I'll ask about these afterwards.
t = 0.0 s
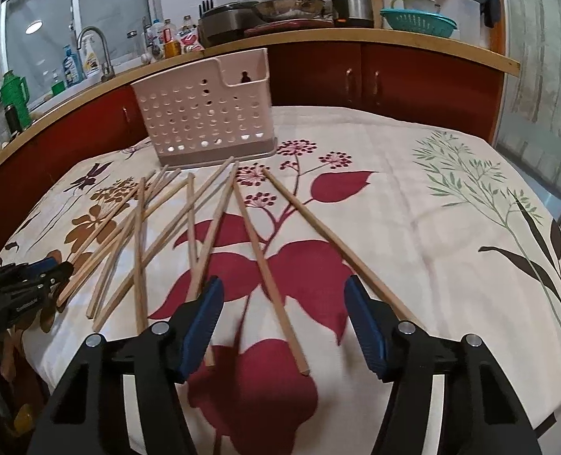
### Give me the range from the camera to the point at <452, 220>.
The point at <452, 220> sits about 19.5cm away.

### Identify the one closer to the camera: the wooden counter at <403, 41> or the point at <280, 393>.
The point at <280, 393>, I think.

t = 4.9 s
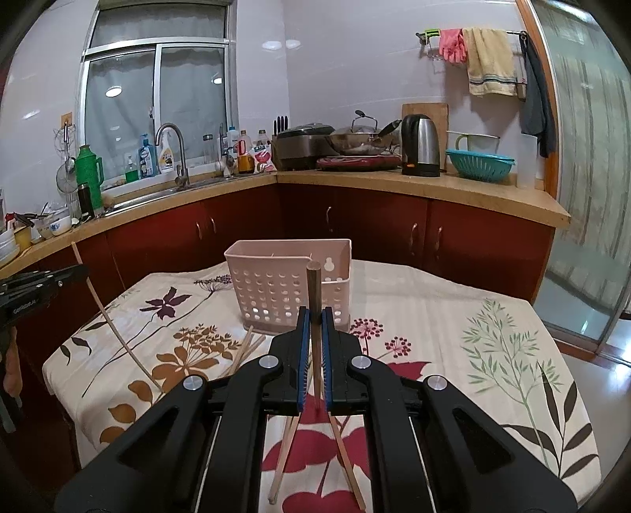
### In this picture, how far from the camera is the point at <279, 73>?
That's 147.0cm.

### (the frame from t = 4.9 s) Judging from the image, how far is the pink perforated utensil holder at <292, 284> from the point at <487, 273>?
55.4cm or so.

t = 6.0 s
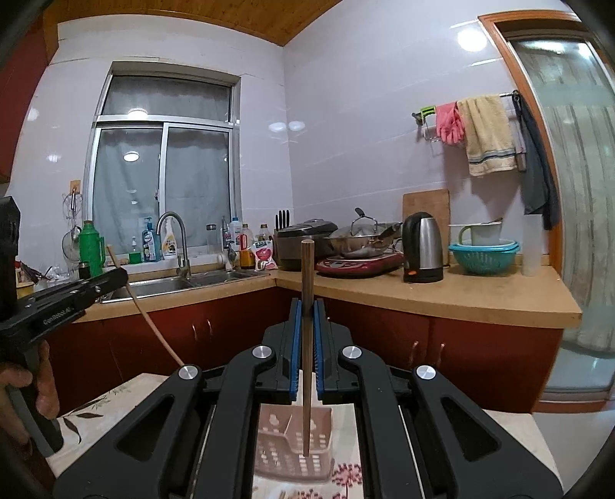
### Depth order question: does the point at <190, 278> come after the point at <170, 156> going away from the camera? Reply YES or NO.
NO

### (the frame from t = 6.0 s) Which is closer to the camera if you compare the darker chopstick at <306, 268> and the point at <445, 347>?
The darker chopstick at <306, 268> is closer.

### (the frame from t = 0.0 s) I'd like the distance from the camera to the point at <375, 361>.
Roughly 7.1cm from the viewpoint.

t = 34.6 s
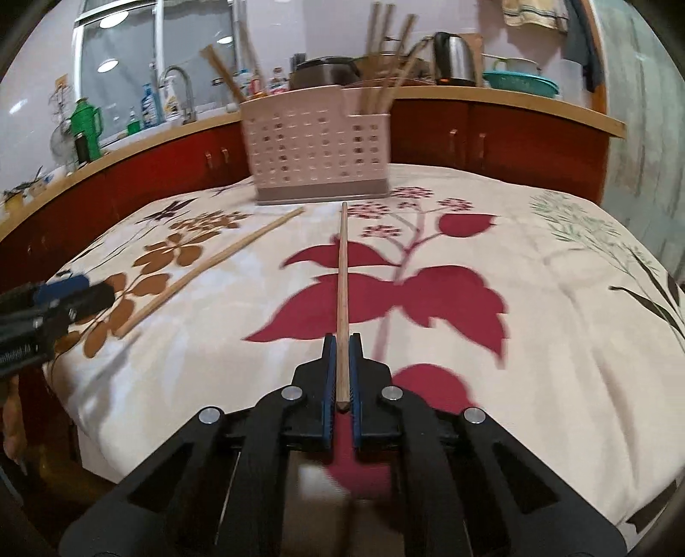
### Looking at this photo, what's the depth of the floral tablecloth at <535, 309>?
Roughly 13.6cm.

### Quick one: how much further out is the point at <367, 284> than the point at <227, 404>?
The point at <367, 284> is 6.8cm farther back.

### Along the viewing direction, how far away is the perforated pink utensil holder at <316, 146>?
28.7cm, roughly.

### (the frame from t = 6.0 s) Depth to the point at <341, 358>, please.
The point at <341, 358> sits about 7.8cm away.

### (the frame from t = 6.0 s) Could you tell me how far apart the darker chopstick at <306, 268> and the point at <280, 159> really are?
Somewhere around 182.0cm.

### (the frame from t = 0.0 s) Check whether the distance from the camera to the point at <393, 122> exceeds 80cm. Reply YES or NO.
NO

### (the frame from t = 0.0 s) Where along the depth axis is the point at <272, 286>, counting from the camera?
The camera is 16.7cm from the point at <272, 286>.

